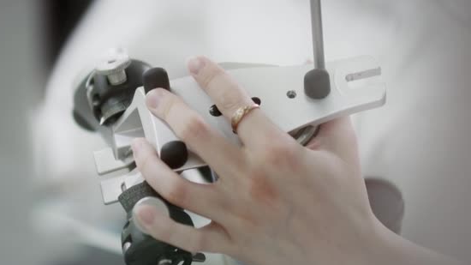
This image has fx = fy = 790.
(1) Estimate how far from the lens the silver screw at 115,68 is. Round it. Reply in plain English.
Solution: About 50 cm.
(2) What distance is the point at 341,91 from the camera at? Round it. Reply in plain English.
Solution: The depth is 46 cm.
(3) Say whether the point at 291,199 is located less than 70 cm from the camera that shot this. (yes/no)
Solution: Yes
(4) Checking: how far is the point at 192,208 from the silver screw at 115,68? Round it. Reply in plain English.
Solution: Around 13 cm.
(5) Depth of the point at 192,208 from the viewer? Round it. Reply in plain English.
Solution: Maybe 42 cm.
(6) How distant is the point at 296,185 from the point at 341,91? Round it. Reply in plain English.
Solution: Just about 7 cm.
